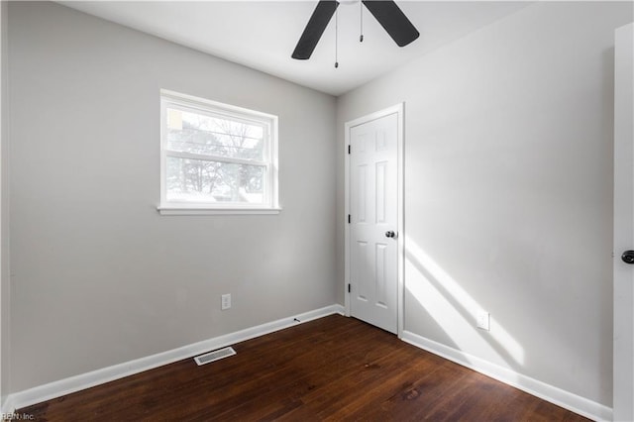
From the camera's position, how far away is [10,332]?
178cm

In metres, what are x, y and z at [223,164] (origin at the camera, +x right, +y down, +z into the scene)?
(-0.87, -0.43, 2.68)

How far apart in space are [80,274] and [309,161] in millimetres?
2218

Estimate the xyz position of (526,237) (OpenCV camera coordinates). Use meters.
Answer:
(1.43, 0.18, 1.97)

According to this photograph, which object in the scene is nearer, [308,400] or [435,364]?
[308,400]

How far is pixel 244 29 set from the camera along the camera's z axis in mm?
2180

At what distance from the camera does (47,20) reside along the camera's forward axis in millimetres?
1880

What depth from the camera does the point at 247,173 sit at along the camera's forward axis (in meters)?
2.85

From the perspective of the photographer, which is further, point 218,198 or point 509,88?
point 218,198

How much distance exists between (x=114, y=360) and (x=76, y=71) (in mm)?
2037

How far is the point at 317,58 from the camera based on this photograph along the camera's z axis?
2594 mm

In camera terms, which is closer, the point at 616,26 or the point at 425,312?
the point at 616,26

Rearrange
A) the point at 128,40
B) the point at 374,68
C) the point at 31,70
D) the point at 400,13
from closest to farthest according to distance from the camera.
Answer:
1. the point at 400,13
2. the point at 31,70
3. the point at 128,40
4. the point at 374,68

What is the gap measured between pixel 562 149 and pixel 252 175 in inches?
96.0

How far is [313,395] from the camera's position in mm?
1893

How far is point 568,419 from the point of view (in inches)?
65.8

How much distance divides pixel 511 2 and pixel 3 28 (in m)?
3.16

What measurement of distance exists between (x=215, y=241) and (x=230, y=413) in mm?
1321

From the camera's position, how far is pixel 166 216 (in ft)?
7.60

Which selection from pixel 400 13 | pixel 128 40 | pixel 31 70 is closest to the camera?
pixel 400 13

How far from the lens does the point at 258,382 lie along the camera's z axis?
2.04 meters

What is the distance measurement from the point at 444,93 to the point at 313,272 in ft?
7.19

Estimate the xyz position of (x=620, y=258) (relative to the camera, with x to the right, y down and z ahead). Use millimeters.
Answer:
(1647, 255, 1565)
